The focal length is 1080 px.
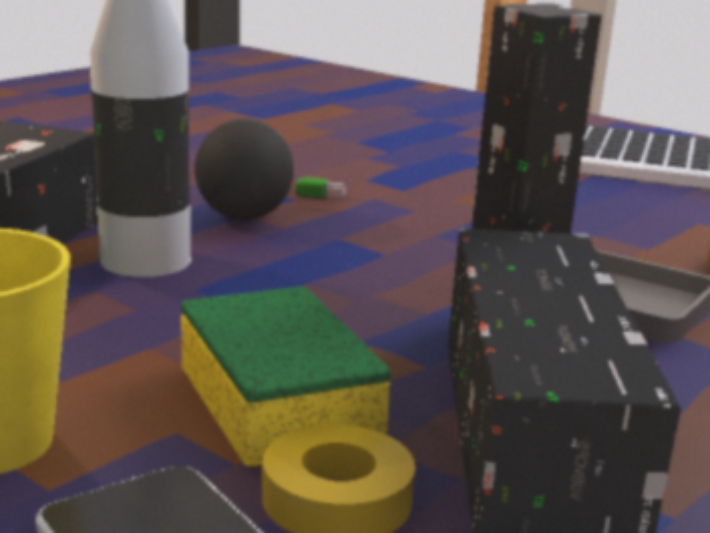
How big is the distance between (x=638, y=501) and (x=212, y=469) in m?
0.18

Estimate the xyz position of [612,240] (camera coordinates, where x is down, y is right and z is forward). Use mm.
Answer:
(-19, 189, 806)

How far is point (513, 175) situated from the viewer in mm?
594

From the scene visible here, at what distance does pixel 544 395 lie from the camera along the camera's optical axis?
0.41 metres

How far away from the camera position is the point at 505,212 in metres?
0.60

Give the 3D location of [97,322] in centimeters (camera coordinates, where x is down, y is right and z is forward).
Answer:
(3.3, -15.0, 62.3)

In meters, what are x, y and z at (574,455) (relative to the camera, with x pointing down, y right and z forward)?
(0.073, 0.084, 0.415)

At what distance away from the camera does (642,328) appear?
2.105 feet

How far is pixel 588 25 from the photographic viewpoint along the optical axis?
57.3 cm

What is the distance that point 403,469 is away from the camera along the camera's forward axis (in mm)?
454

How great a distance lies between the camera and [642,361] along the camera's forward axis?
44.2 centimetres

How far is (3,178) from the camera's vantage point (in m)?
0.67

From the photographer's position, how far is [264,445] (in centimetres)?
48.0

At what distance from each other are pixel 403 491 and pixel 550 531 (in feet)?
0.20
